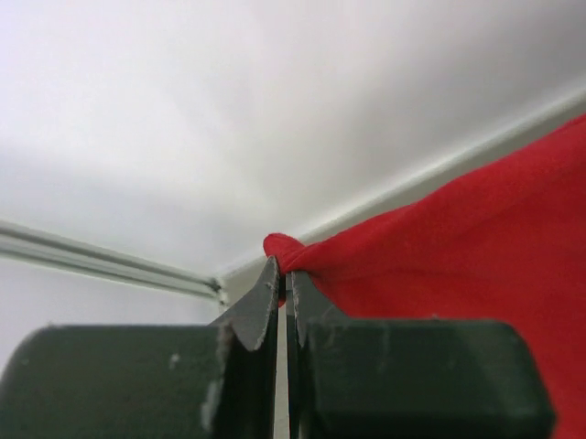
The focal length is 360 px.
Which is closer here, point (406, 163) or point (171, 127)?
point (171, 127)

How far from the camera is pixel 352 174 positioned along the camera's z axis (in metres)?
0.485

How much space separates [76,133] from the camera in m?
0.317

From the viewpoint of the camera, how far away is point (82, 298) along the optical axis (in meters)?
0.448

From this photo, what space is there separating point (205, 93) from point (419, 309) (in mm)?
258

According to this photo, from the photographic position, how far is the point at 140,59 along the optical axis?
277 millimetres

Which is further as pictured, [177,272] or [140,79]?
[177,272]

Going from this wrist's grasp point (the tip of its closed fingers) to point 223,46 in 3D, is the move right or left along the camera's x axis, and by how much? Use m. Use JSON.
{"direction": "left", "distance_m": 0.053}

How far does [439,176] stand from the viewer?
0.508 metres

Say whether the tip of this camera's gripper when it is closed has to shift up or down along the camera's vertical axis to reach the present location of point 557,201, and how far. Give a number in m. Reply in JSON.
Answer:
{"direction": "up", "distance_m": 0.027}

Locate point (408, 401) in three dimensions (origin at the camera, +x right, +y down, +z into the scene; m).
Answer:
(0.010, 0.015, 0.030)

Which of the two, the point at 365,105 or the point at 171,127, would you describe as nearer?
the point at 171,127

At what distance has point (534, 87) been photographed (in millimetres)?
425

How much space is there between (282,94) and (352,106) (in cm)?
8.1

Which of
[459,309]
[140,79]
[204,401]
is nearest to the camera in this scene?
[204,401]

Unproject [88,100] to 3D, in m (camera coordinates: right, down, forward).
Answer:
(-0.170, -0.100, 0.294)

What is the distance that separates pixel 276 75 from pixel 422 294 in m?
0.241

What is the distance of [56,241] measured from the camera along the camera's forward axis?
426 mm

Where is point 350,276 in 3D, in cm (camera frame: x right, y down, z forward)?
(2.4, 2.3, 15.2)

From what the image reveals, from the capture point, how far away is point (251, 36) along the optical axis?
284 millimetres

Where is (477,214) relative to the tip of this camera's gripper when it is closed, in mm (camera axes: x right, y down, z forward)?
(82, -21, 3)

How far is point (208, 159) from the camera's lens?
391mm

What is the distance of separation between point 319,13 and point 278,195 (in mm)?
244

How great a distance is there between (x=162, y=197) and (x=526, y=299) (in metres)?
0.374

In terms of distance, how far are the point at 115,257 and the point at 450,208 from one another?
18.44 inches

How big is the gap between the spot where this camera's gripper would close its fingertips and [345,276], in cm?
2.5

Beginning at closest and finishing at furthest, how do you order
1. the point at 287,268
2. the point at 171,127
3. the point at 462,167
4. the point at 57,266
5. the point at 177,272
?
the point at 287,268
the point at 171,127
the point at 57,266
the point at 462,167
the point at 177,272
